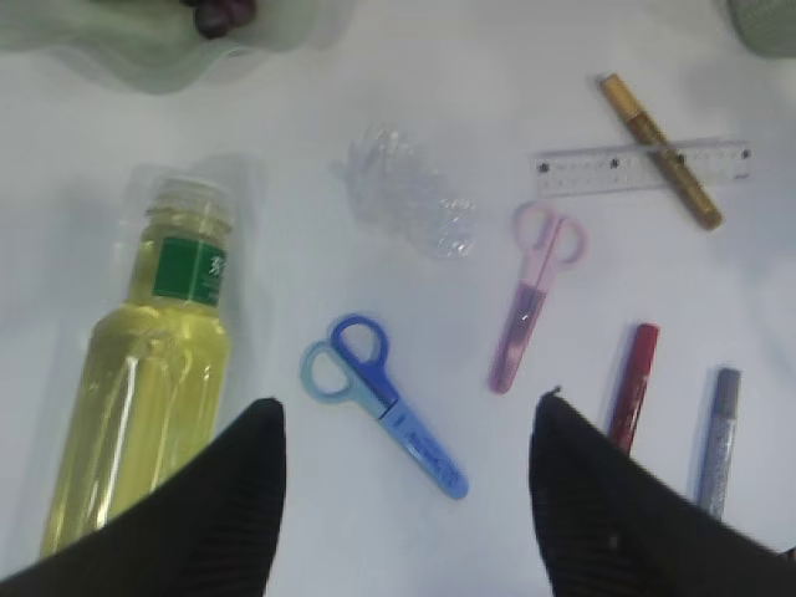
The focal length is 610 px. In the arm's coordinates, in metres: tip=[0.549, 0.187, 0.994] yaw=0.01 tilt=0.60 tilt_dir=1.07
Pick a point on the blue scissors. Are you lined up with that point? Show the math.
Blue scissors: pixel (386, 404)
Where the gripper would land if it went straight down: (273, 393)
Offset right in the image: about 0.061 m
Offset up in the image: about -0.007 m
Image right, in the arm's axes = (cos(yaw), sin(yaw)) = (cos(0.01), sin(0.01)) = (1.000, 0.010)
Image up, in the arm's axes = (-sin(yaw), cos(yaw)) = (-0.010, 1.000)
Move = offset right * image right + offset up * image up = 0.061 * (1.000, 0.010) + (-0.007) * (-0.010, 1.000) = (0.061, -0.006) m
Goal = tip + move = (0.549, 0.187) + (0.061, -0.006) = (0.610, 0.181) m
Length of the move = sqrt(0.061^2 + (-0.006)^2) = 0.061 m
Lined up (within 0.02 m)? 0.061 >= 0.02, so no
